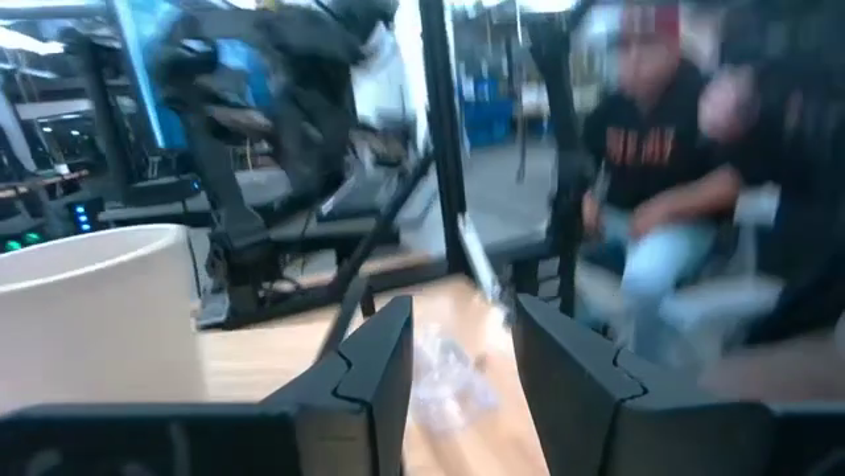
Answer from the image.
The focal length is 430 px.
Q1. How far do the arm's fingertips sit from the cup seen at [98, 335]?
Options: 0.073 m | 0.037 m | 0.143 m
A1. 0.143 m

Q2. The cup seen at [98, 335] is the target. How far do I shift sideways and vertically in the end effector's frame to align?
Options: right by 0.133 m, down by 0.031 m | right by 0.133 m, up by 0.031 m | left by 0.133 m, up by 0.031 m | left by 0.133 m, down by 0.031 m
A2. left by 0.133 m, down by 0.031 m

